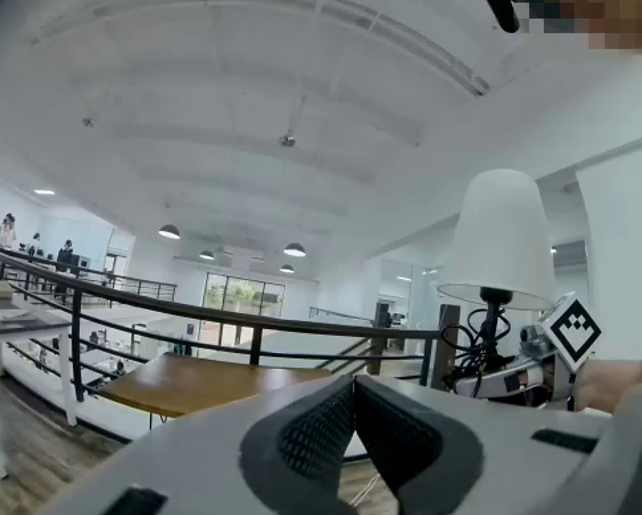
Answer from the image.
Query: Say which is nearer to the lens: point [365, 153] or point [414, 146]. Format: JSON
Result: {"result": "point [414, 146]"}
Query: Please tell me the depth of point [208, 140] as seen from the camera. (Unit: feet) Format: JSON
Result: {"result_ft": 10.6}
Query: How much distance separates the camera from point [183, 169] (feet)? Format: JSON
Result: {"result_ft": 13.2}
Query: Point [192, 146]: more than 6 feet from the lens or not? Format: JSON
Result: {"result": true}
Query: Compute the depth of point [458, 321] in camera coordinates. (Unit: feet) Format: JSON
Result: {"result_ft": 5.0}
